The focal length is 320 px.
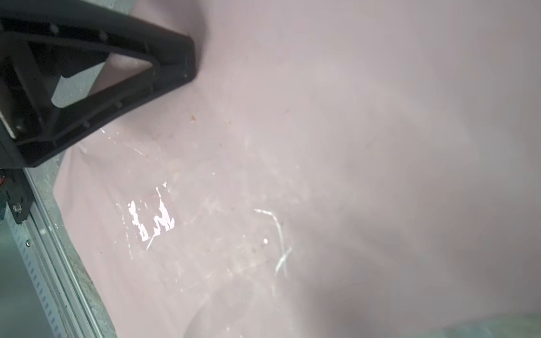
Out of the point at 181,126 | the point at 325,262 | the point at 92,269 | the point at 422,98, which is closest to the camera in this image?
the point at 422,98

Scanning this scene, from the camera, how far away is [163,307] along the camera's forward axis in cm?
13.8

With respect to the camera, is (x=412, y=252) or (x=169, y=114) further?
(x=169, y=114)

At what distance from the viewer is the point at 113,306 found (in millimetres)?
163

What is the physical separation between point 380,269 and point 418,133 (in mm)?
32

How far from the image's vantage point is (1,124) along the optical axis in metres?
0.097

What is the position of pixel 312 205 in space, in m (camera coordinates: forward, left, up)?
(0.098, -0.010, -0.010)

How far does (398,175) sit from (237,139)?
4.9 cm

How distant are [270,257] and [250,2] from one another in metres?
0.073

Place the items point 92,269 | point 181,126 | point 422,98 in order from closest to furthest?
1. point 422,98
2. point 181,126
3. point 92,269

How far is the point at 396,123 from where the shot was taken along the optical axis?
0.265 feet

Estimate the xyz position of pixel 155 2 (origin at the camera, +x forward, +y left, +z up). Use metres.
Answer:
(0.116, 0.042, 0.057)

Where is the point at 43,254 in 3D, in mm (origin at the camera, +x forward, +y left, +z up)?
(363, 298, -106)

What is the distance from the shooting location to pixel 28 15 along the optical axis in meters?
0.084

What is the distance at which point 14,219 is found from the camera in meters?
0.384

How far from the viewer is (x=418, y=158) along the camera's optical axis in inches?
3.13

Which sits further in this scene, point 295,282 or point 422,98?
point 295,282

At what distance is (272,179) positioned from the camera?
4.16 inches

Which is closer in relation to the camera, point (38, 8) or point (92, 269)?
point (38, 8)

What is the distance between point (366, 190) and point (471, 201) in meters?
0.019

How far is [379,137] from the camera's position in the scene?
83 millimetres

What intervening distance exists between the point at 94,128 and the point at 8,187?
39.6 centimetres

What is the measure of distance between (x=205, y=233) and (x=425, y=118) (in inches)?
3.05
